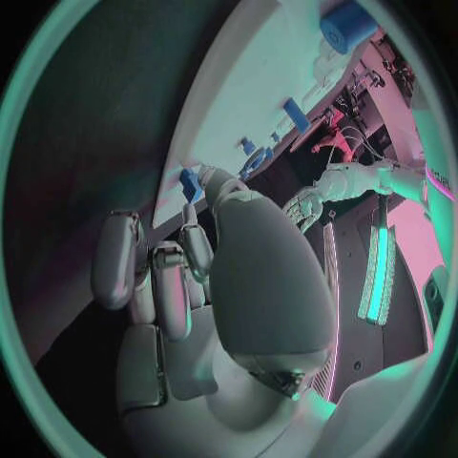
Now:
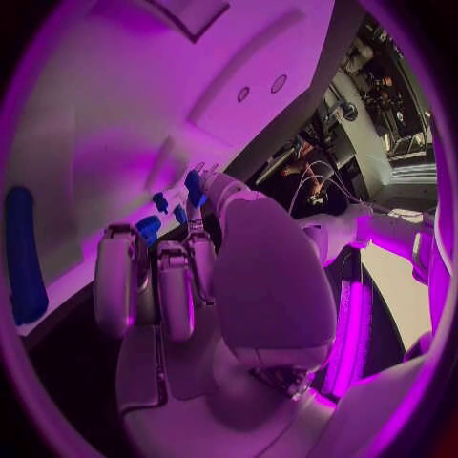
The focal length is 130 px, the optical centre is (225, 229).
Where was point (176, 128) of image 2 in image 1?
[299, 102]
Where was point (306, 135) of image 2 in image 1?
[337, 105]
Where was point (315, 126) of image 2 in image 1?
[344, 97]
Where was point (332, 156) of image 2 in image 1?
[361, 123]
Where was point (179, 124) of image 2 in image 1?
[300, 101]
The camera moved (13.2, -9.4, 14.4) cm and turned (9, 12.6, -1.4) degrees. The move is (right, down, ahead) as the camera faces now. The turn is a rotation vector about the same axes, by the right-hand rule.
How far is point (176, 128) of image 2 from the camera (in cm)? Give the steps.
In image 1: (299, 102)
Lens distortion: too large to triangulate
Depth: about 8.0 cm
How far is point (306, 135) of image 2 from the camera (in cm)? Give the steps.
In image 1: (337, 105)
Lens distortion: too large to triangulate
Depth: about 44.3 cm
